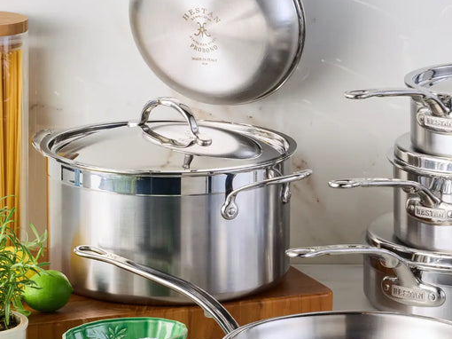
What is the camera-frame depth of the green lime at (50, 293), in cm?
280.5
